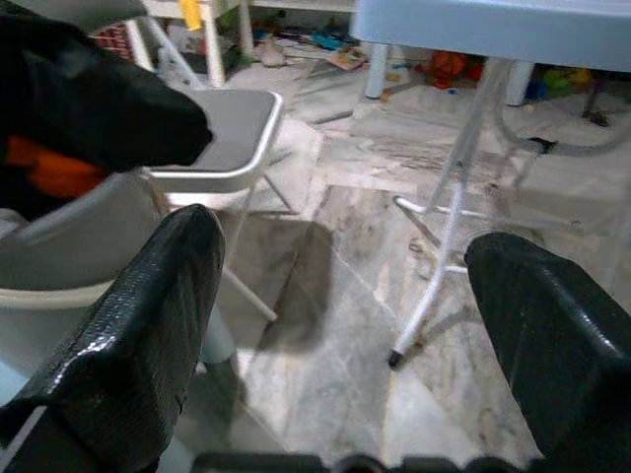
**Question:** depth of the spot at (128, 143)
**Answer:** Depth: 38.9 cm.

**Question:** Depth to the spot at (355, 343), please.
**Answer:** The spot at (355, 343) sits about 92.5 cm away.

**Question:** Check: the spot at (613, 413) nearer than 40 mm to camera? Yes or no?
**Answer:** no

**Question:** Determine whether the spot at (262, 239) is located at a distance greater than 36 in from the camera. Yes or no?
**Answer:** yes

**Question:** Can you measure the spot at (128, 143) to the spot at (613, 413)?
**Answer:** It comes to 41.4 cm.

